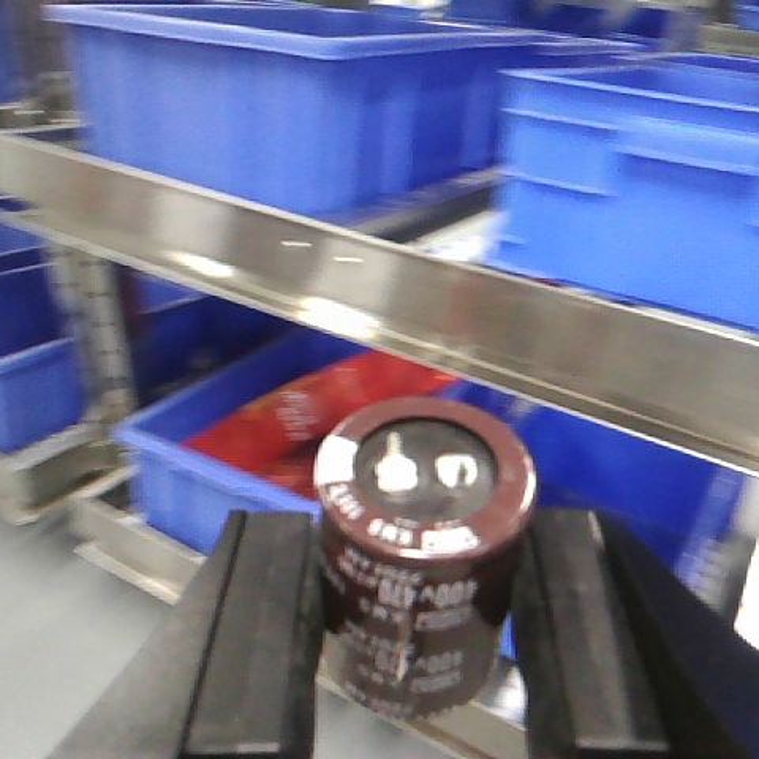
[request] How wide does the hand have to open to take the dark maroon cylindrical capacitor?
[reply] 0.027 m
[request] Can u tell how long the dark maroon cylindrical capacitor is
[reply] 0.045 m
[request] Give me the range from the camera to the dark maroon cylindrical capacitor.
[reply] 0.098 m
